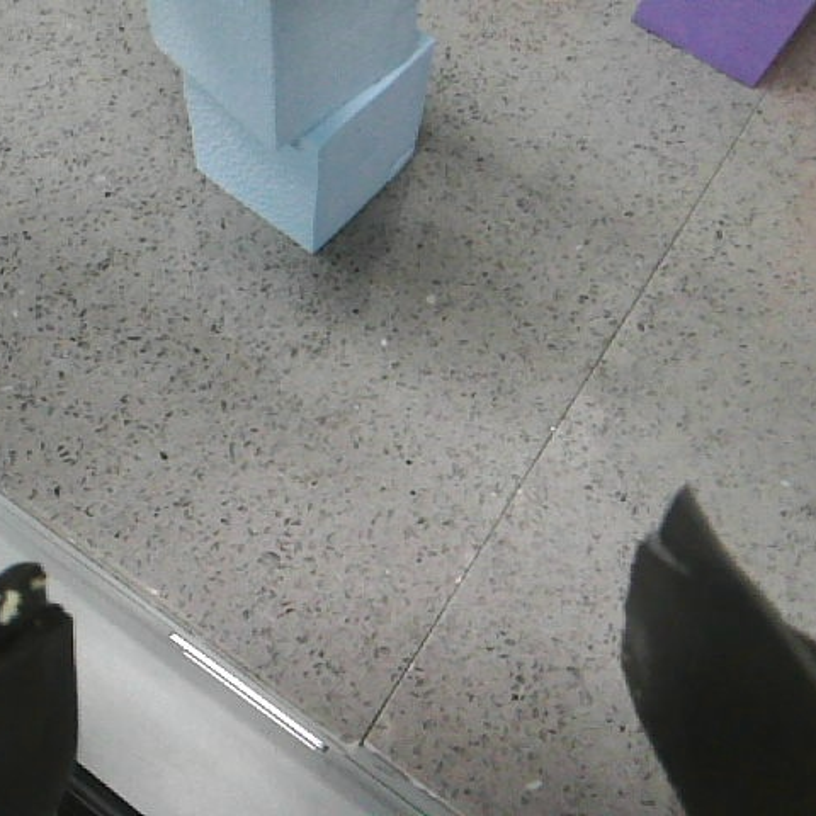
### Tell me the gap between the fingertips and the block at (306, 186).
Approximately 18.9 cm.

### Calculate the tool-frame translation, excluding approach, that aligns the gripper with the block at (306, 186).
1.1 cm to the left; 3.6 cm up.

